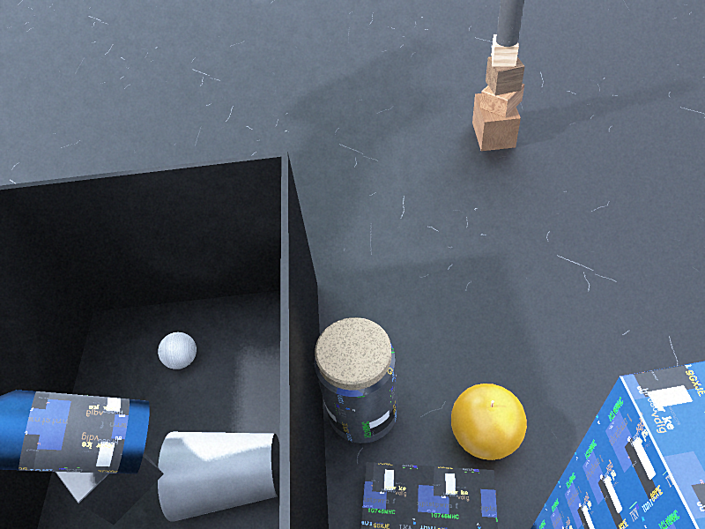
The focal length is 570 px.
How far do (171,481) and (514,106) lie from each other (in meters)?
0.674

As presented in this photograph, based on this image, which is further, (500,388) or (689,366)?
(500,388)

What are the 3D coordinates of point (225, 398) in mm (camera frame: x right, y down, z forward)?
(-144, 151, 644)

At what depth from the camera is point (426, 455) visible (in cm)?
58.7

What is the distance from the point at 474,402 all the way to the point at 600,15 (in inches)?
35.04

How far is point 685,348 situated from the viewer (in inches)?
25.07

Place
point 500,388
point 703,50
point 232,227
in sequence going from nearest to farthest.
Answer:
point 500,388 → point 232,227 → point 703,50

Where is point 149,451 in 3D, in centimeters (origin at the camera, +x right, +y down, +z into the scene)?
(-21.9, 20.2, 61.2)

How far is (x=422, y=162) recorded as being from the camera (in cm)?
86.9

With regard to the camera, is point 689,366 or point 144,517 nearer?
point 689,366

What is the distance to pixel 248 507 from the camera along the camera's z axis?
0.566m

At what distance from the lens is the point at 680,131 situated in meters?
0.863

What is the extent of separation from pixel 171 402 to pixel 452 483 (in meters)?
0.324

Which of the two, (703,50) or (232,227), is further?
(703,50)

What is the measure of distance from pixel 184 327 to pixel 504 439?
40.4cm

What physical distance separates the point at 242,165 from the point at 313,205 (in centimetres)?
26.6

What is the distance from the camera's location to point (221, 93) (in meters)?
1.033

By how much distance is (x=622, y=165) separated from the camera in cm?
82.8

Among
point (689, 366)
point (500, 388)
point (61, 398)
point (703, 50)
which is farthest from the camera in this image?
point (703, 50)

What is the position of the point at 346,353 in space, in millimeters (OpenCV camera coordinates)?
(-5, 80, 516)

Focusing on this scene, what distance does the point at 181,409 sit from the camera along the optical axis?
640mm

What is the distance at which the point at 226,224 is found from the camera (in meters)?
0.634

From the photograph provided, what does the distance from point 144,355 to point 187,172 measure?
0.250 metres
